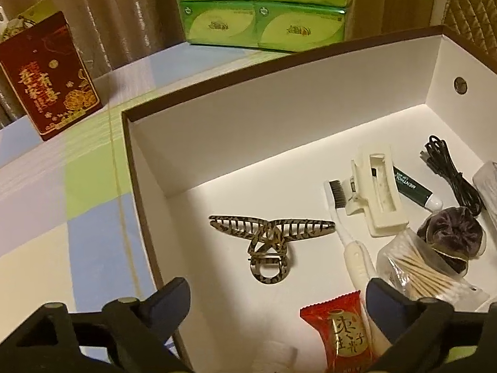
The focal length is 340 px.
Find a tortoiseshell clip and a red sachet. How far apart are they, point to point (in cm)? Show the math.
Tortoiseshell clip: pixel (270, 237), depth ≈ 28.9 cm
Red sachet: pixel (347, 332), depth ≈ 22.0 cm
Difference in the image plane ≈ 8.2 cm
Depth difference = 28.9 - 22.0 = 6.9 cm
Total distance = √(difference in the image plane² + depth difference²) = √(8.2² + 6.9²) = 10.7 cm
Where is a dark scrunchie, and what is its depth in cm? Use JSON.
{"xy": [454, 232], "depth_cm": 25.7}
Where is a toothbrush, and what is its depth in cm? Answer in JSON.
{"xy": [357, 262], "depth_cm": 26.9}
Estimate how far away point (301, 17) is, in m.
0.421
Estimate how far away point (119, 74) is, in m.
0.483
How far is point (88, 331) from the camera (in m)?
0.081
